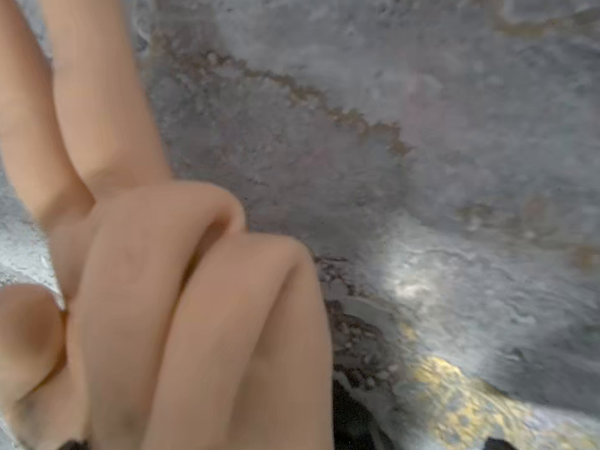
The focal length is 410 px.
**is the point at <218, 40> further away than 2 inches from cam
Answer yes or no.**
Yes.

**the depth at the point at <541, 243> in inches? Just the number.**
3.8

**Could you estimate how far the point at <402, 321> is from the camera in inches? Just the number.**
4.5

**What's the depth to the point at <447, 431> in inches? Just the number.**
4.7

